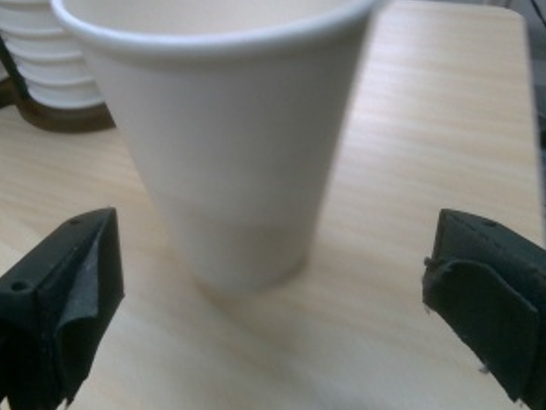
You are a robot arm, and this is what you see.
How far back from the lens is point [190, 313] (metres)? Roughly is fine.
0.15 metres
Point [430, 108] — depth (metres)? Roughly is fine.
0.25 metres
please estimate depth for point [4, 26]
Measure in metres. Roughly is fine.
0.21 metres
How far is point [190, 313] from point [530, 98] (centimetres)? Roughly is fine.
24 centimetres
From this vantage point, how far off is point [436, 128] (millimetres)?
238 millimetres
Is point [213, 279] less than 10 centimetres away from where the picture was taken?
No
